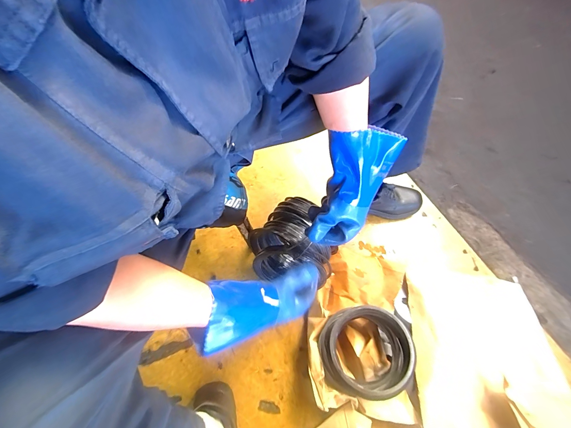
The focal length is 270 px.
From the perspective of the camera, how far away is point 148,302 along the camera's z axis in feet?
0.887

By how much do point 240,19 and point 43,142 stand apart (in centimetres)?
17.0

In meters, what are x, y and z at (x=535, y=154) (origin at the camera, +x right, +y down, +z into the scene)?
(0.775, -0.184, 0.843)

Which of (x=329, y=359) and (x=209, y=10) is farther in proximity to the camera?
(x=329, y=359)

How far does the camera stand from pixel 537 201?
2.851 feet

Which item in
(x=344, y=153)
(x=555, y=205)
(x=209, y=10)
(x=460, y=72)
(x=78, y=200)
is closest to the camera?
(x=78, y=200)

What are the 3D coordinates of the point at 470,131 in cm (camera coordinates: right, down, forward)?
(63.4, -28.2, 92.9)

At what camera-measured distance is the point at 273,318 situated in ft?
1.322

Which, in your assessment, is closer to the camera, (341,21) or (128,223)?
(128,223)

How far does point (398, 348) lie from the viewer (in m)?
0.568

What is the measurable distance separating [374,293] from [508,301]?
1.130 ft

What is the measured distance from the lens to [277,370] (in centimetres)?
63.7

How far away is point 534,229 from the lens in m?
0.860

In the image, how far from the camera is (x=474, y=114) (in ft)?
3.111

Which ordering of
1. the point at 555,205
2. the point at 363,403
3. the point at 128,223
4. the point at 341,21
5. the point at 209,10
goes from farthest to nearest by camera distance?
the point at 555,205 → the point at 363,403 → the point at 341,21 → the point at 209,10 → the point at 128,223

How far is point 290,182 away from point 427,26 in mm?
510

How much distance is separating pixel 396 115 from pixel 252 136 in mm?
267

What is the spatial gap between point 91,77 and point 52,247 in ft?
0.310

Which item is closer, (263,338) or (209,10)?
(209,10)

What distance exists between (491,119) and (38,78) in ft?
3.845

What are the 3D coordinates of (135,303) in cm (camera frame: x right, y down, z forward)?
(-14.4, 8.6, 25.8)

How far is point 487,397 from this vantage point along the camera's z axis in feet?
1.825

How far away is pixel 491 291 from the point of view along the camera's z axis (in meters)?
0.703
